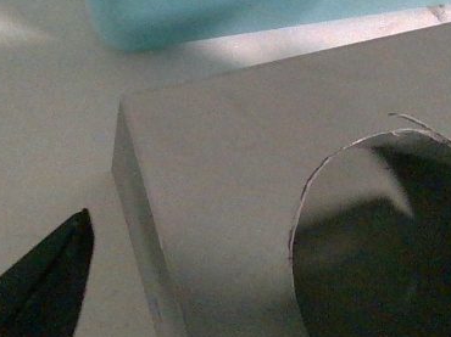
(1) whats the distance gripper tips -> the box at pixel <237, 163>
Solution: 2.3 centimetres
